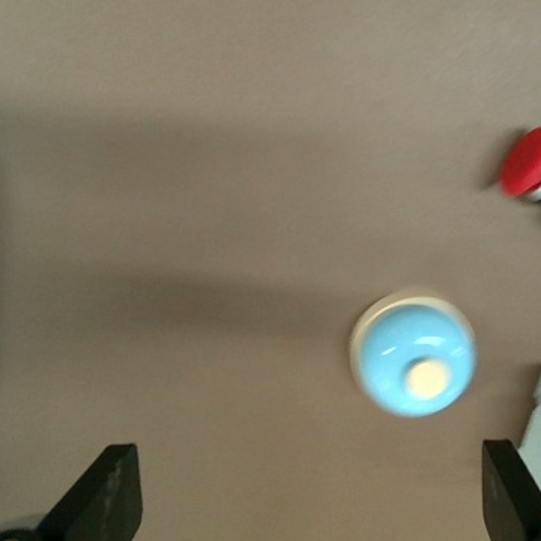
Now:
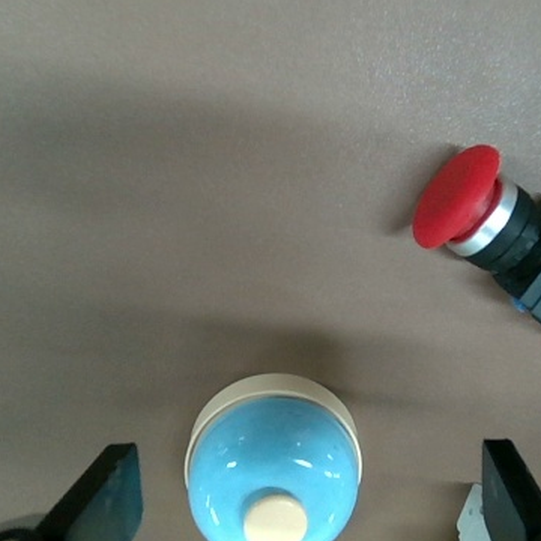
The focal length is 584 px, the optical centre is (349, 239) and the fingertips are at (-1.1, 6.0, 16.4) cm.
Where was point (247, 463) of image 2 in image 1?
[402, 345]
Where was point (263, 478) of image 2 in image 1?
[413, 353]
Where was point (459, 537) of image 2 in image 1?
[536, 402]
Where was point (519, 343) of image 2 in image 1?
out of view
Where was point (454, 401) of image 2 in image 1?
[531, 304]
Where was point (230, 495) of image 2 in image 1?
[392, 368]
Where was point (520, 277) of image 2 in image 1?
out of view
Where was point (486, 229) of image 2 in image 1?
out of view
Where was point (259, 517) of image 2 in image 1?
[416, 376]
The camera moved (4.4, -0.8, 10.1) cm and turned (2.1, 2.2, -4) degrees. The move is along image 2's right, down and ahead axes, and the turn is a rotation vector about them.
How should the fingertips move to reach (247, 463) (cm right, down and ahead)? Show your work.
Match in image 1: (402, 345)
Lens distortion: small
With the camera's turn undone = (402, 345) rotated by (-2.1, -2.2, 4) degrees = (371, 370)
Disparity in x = 371 - 247 = 124 px
Pixels from centre = 371 - 349 = 22 px
Depth = (focal length * move right - pixels from centre * move ahead) / disparity = (584 * 4.4 - 22 * 10.1) / 124 = (2569.6 - 222.2) / 124 = 2347.4 / 124 = 18.9 cm
Right of the camera = (x - centre x) * depth / focal length = (247 - 349) * 18.9 / 584 = -3.3 cm
Down from the camera = (y - centre y) * depth / focal length = (463 - 239) * 18.9 / 584 = 7.2 cm
Offset = (right, down, depth) - fingertips = (-3.3, 7.2, 18.9) - (-1.1, 6.0, 16.4) = (-2.2, 1.2, 2.5) cm
Would closing now pinch that exact spot? no
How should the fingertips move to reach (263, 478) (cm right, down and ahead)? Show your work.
Match in image 1: (413, 353)
Lens distortion: small
With the camera's turn undone = (413, 353) rotated by (-2.1, -2.2, 4) degrees = (382, 378)
Disparity in x = 382 - 263 = 119 px
Pixels from centre = 382 - 349 = 33 px
Depth = (focal length * move right - pixels from centre * move ahead) / disparity = (584 * 4.4 - 33 * 10.1) / 119 = (2569.6 - 333.3) / 119 = 2236.3 / 119 = 18.8 cm
Right of the camera = (x - centre x) * depth / focal length = (263 - 349) * 18.8 / 584 = -2.8 cm
Down from the camera = (y - centre y) * depth / focal length = (478 - 239) * 18.8 / 584 = 7.7 cm
Offset = (right, down, depth) - fingertips = (-2.8, 7.7, 18.8) - (-1.1, 6.0, 16.4) = (-1.7, 1.7, 2.4) cm
Would closing now pinch that exact spot? no
